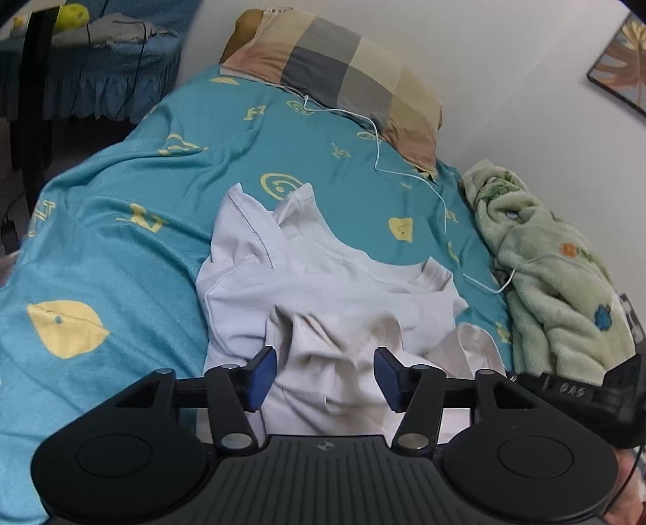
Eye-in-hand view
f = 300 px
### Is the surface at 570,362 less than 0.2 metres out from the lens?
no

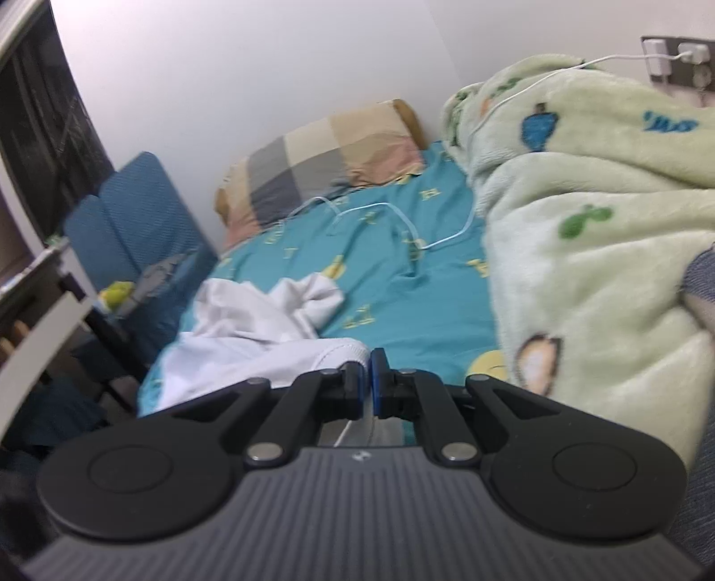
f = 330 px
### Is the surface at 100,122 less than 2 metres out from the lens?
yes

